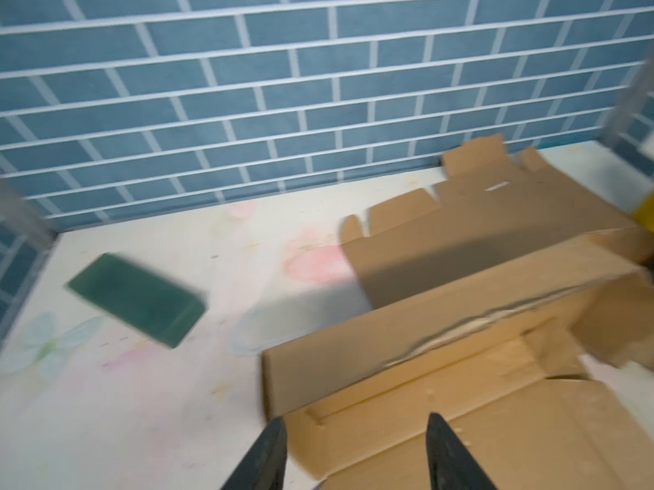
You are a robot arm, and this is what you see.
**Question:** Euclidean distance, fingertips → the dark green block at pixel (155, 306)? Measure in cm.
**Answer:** The straight-line distance between the gripper tips and the dark green block at pixel (155, 306) is 39 cm.

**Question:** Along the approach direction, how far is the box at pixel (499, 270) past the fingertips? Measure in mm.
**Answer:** Along the tool axis, the box at pixel (499, 270) sits beyond the tool tip by 128 mm.

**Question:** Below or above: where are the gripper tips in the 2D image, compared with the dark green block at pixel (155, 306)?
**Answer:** In the 2D image, the gripper tips are below the dark green block at pixel (155, 306).

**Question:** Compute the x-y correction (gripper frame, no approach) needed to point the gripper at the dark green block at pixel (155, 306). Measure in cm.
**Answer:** The in-plane displacement from the gripper axis to the dark green block at pixel (155, 306) amounts to 26 cm to the left and 12 cm down.

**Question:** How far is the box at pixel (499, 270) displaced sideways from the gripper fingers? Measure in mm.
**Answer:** The side-to-side move that centers the gripper on the box at pixel (499, 270) is 117 mm to the right.

